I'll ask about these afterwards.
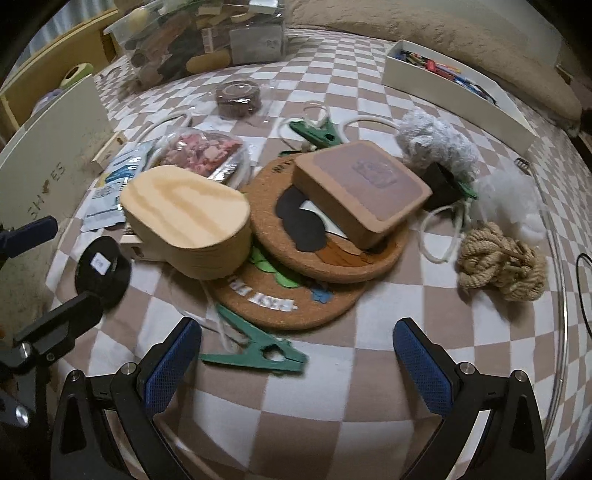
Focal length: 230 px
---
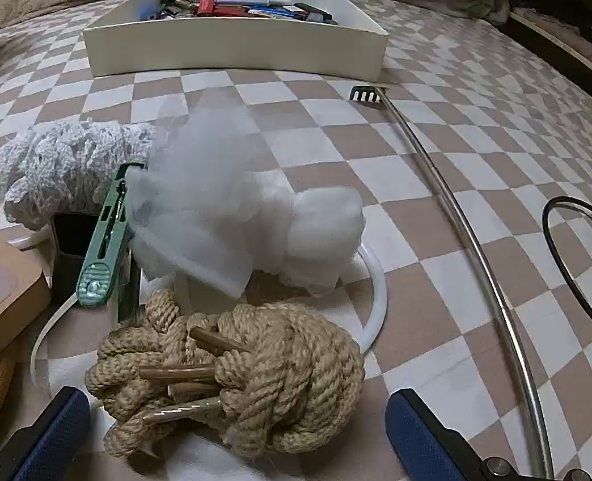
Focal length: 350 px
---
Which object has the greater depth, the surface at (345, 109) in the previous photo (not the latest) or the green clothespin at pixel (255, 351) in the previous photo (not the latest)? the surface at (345, 109) in the previous photo (not the latest)
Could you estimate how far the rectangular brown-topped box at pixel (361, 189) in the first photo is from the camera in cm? 11.3 cm
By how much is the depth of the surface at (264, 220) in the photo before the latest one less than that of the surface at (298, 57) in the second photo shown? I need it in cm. 16.5 cm
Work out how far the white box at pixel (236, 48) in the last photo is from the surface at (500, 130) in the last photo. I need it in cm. 24.9 cm
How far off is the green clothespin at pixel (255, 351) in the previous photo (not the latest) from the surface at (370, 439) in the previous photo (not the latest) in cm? 7.4 cm
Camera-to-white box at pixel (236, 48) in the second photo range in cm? 26.6 cm
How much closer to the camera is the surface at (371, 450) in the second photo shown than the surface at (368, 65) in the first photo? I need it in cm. 20.2 cm
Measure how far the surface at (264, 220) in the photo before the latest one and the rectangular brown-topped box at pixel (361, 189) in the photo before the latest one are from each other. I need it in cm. 5.2 cm
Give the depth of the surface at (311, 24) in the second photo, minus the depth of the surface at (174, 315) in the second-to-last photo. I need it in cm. 14.2 cm
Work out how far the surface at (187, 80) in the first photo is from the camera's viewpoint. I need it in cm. 28.8 cm
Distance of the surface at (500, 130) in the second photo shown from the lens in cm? 28.3 cm
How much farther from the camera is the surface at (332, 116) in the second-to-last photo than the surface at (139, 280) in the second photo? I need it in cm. 7.8 cm
